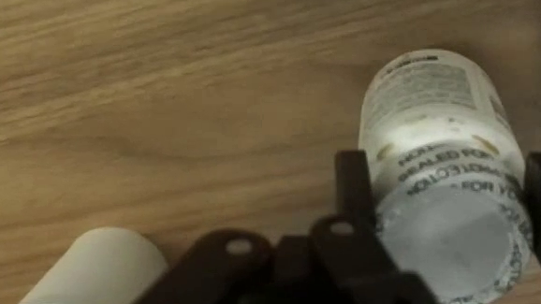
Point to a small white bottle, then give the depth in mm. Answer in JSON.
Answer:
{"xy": [431, 102], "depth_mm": 183}

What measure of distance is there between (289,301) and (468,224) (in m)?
0.06

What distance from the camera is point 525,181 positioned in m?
0.17

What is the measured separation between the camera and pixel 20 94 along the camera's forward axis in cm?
27.6

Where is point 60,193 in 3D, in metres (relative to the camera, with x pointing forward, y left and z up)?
(0.295, 0.087, -0.017)

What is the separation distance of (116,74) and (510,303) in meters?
0.19

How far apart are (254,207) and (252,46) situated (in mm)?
70

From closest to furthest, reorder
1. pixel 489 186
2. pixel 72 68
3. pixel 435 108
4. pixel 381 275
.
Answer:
pixel 381 275, pixel 489 186, pixel 435 108, pixel 72 68

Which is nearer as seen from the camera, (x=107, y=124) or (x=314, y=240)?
(x=314, y=240)

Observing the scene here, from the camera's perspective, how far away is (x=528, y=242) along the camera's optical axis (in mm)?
158

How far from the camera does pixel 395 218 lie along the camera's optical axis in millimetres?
159

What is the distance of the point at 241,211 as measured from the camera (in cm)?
28.8

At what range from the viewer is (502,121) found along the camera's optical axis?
0.605ft

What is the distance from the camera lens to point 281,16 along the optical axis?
0.25 m

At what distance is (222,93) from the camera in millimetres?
264

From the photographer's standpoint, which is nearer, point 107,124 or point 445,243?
point 445,243

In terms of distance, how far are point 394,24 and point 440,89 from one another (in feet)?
0.20

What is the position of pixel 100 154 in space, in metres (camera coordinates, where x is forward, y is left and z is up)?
(0.284, 0.068, -0.001)
